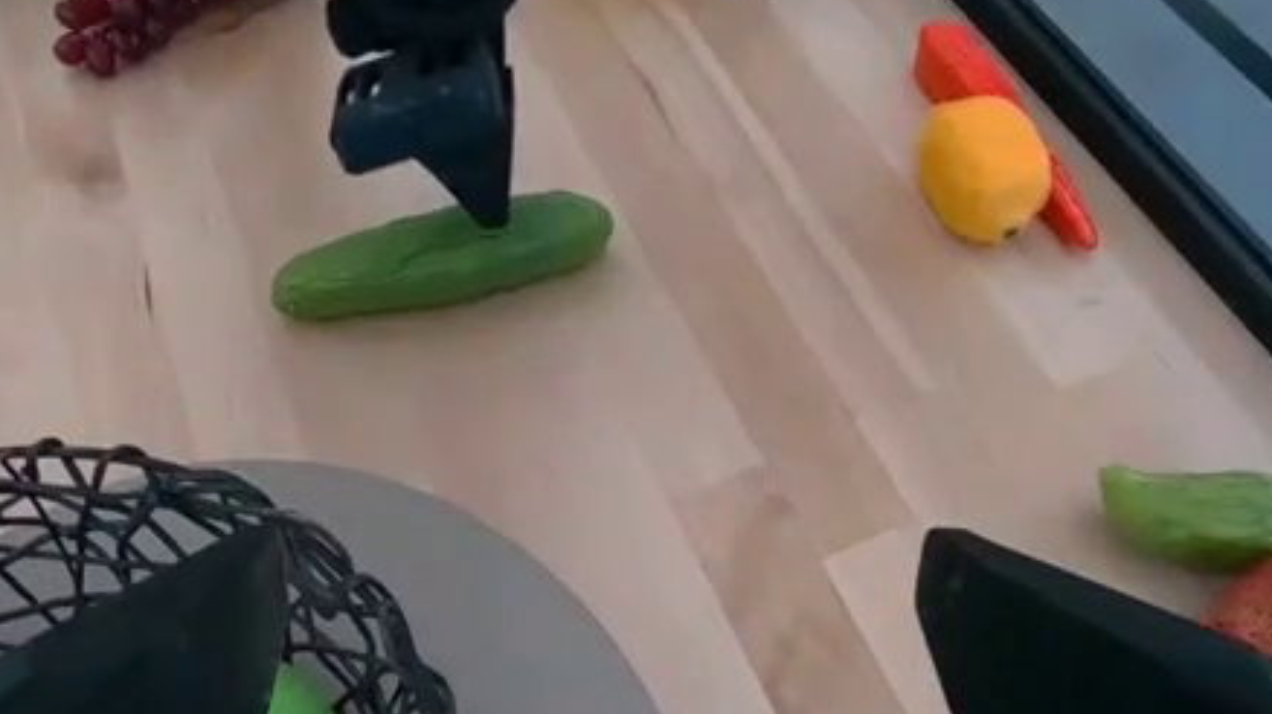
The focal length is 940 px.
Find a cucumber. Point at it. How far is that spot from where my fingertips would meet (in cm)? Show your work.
Where the fingertips would meet: at (589, 585), depth ≈ 10.9 cm
Cucumber: at (422, 262), depth ≈ 43.6 cm
Ahead = object depth - fingertip depth = 43.6 - 10.9 = 32.7 cm
Right of the fingertips ≈ -4.6 cm
Down from the fingertips ≈ -9.4 cm
Distance = sqrt(ahead^2 + right^2 + down^2) = sqrt(32.7^2 + (-4.6)^2 + (-9.4)^2) = 34.3 cm
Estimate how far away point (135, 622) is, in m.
0.082
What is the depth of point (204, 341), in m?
0.458
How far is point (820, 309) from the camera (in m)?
0.453
